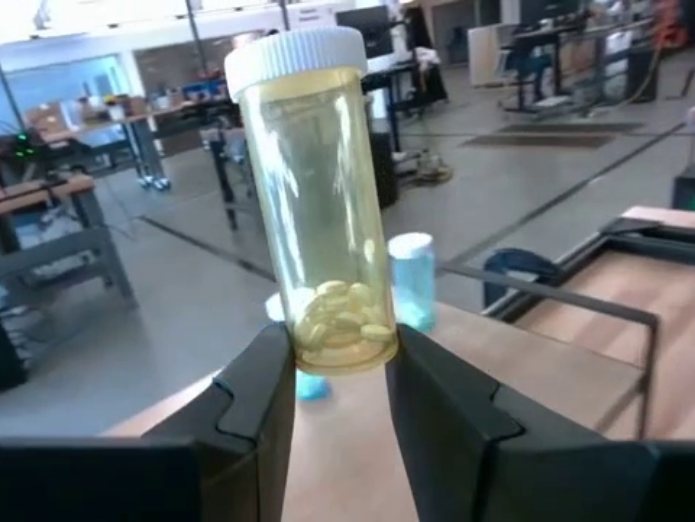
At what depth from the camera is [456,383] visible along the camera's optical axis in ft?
0.25

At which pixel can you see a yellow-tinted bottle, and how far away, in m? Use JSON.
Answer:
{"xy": [325, 218], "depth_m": 0.094}

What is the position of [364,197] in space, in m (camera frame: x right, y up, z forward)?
(0.003, 0.013, 0.098)

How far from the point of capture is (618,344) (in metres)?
0.51

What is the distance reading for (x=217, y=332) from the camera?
2414mm

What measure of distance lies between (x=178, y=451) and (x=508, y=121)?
6.01 meters

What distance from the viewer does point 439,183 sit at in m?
4.12

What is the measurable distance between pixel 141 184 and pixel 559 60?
5.01 metres

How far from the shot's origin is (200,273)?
3.23m

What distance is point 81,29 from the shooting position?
4457 mm

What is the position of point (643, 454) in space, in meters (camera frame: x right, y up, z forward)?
(0.024, -0.016, 0.040)

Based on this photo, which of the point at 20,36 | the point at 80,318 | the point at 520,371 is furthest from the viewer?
the point at 20,36

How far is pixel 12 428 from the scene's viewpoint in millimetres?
1933

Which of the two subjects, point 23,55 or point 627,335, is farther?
point 23,55

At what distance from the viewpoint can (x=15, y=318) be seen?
105.39 inches

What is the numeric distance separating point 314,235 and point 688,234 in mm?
745

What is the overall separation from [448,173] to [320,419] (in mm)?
4117

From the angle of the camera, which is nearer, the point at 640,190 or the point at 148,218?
the point at 640,190
